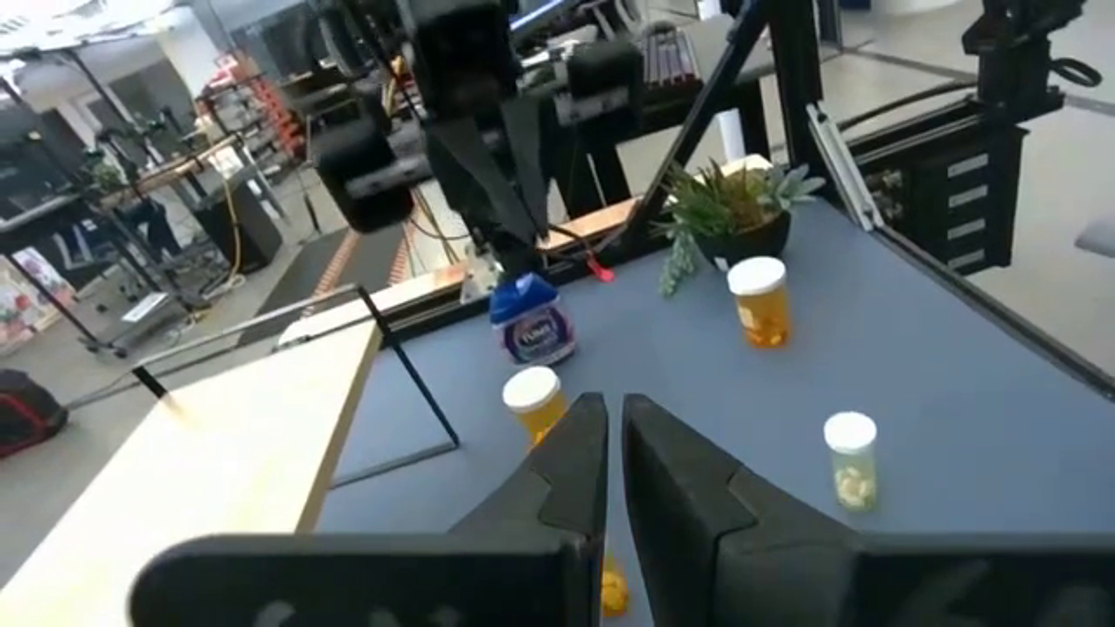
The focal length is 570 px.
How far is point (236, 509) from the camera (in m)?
0.304
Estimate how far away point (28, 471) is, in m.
2.647
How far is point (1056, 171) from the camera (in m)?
1.730
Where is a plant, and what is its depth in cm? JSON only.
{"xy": [725, 206], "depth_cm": 53.6}
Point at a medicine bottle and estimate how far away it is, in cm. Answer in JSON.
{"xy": [849, 427], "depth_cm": 31.4}
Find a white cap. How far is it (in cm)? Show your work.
Location: (532, 385)
Edges: (504, 402), (556, 376)
Span in pixels = √((556 − 504)² + (402 − 376)²) = 58 px
Actual span ≈ 4.6 cm
Depth = focal length × actual span ÷ span in pixels = 570 × 4.6 ÷ 58 = 45.2 cm
